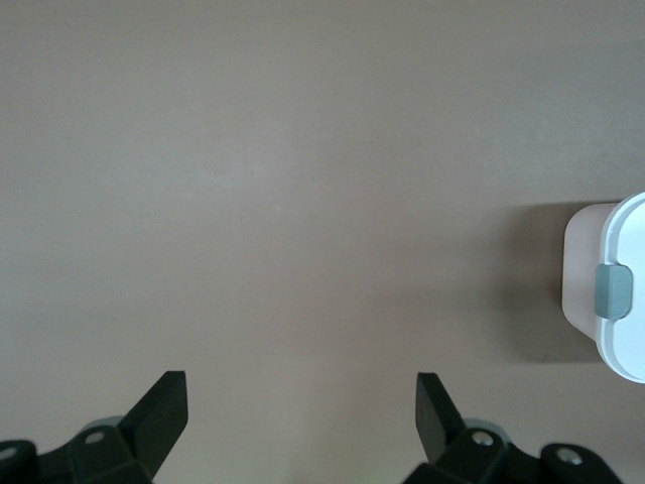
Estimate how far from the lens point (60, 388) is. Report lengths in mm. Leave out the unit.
672
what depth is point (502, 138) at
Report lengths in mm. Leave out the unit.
592
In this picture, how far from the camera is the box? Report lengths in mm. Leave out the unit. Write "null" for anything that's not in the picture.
453
